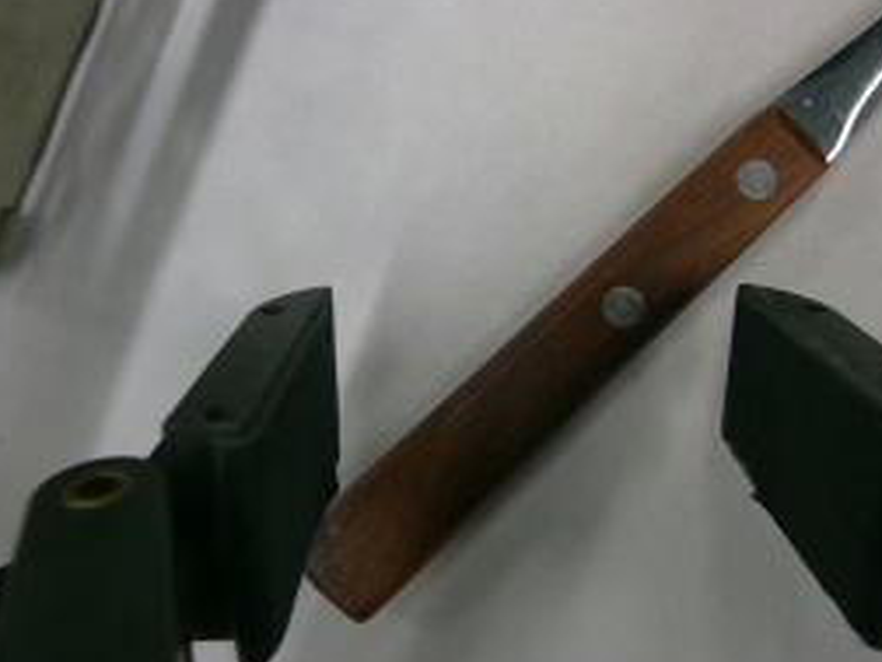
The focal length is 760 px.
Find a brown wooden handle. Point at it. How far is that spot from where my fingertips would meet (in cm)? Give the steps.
Where the fingertips would meet: pixel (537, 337), depth ≈ 11.4 cm
Brown wooden handle: pixel (397, 513), depth ≈ 11.3 cm
Ahead = object depth - fingertip depth = 11.3 - 11.4 = -0.1 cm
Right of the fingertips ≈ -2.1 cm
Down from the fingertips ≈ 2.6 cm
Distance = √(ahead² + right² + down²) = √((-0.1)² + (-2.1)² + 2.6²) = 3.3 cm
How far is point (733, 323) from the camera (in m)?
0.120
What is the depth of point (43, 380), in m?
0.124
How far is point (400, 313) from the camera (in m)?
0.122
